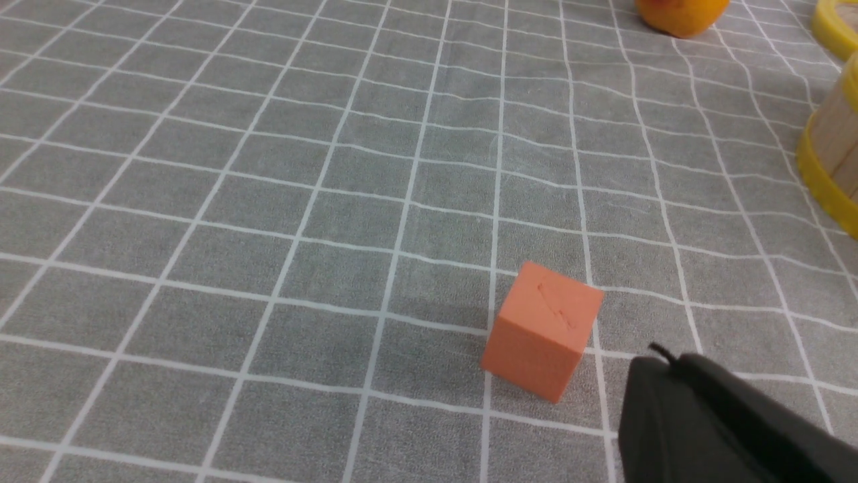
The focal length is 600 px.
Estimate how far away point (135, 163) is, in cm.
29.9
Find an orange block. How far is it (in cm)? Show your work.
Location: (549, 309)
Edge pixels: (518, 385), (565, 277)
Size in the image = √((565 - 518)² + (385 - 277)²) = 118 px
Actual size ≈ 4.6 cm
Depth = focal length · actual size / size in the image = 600 · 4.6 / 118 = 23.4 cm
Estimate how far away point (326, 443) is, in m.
0.213
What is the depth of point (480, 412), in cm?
23.3
